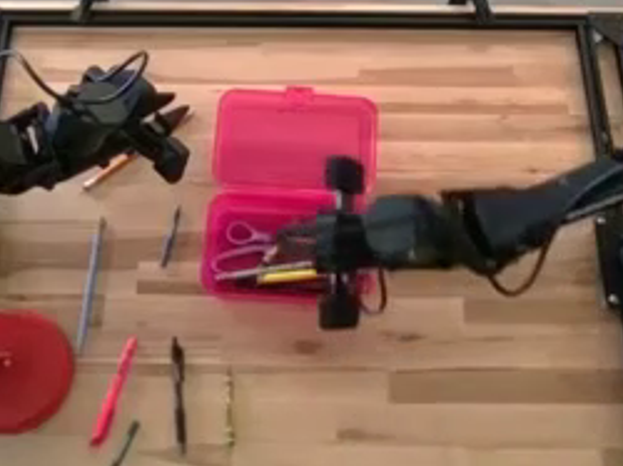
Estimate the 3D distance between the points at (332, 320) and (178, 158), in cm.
27.0
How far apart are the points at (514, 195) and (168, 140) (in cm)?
41.1
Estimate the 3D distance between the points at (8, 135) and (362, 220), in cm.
39.6
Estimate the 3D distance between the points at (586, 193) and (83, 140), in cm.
51.8
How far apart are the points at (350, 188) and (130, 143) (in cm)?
28.3
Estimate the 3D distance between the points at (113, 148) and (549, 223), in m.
0.500
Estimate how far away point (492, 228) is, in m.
0.785
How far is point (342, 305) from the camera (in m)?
0.844
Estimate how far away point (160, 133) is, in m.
0.980
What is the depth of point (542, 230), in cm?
76.9
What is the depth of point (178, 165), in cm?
95.5
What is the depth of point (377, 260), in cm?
83.0
